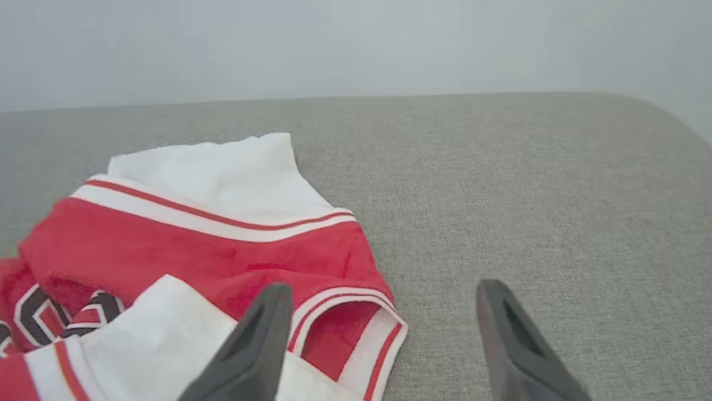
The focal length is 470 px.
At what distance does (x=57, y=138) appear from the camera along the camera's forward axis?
0.40 m

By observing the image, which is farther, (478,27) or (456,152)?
(478,27)

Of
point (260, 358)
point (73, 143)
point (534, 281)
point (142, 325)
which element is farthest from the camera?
point (73, 143)

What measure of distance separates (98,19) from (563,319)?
0.62 m

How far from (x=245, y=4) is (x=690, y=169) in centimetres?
50.4

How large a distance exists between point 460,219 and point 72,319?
209mm

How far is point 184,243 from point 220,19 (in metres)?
0.43

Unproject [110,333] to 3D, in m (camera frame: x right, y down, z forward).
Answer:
(-0.098, 0.053, 0.188)

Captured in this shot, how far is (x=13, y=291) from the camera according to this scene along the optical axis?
0.717 ft

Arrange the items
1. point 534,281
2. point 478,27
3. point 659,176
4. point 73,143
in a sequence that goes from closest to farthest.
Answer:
point 534,281 < point 659,176 < point 73,143 < point 478,27

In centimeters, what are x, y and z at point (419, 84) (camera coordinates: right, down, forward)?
(8.6, -15.4, 63.6)

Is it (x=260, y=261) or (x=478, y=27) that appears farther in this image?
(x=478, y=27)

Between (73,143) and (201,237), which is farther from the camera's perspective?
(73,143)

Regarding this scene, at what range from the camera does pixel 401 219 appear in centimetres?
28.5

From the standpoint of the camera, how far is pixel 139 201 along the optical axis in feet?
0.83

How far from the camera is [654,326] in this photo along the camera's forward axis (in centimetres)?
21.7

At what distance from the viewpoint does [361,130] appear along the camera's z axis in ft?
1.27

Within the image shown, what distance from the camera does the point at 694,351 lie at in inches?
8.08

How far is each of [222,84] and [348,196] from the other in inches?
15.77

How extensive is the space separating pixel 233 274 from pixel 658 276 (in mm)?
232

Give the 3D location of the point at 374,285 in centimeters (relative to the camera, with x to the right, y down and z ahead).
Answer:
(0.9, 4.2, 22.8)

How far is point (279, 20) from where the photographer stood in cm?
59.6

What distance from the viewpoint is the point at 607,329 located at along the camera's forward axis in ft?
0.71
